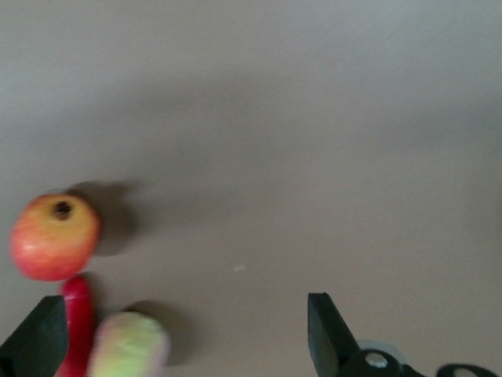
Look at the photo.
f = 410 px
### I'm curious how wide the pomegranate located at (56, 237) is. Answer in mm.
about 76 millimeters

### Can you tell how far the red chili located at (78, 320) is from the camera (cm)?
about 41.5 centimeters

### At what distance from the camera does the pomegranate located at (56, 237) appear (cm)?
about 36.4 centimeters

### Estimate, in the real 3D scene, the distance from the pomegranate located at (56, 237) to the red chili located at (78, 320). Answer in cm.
about 10.8 centimeters

